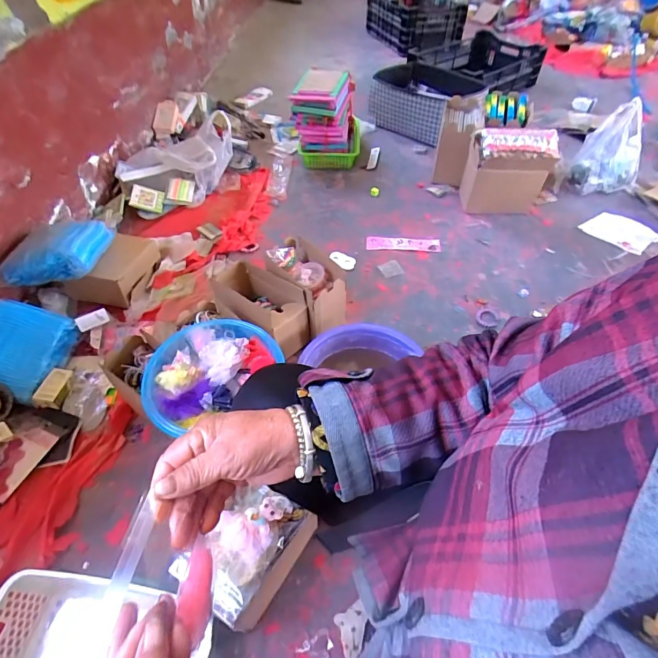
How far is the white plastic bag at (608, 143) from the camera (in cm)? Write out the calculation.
Edge pixels: (622, 104), (621, 190)
Real size ≈ 30.2 cm
Apparent size = √((622 − 621)² + (190 − 104)²) = 86 px
Focal length ≈ 400 px
Distance = focal length × real size / apparent size = 400 × 30.2 / 86 = 140.5 cm
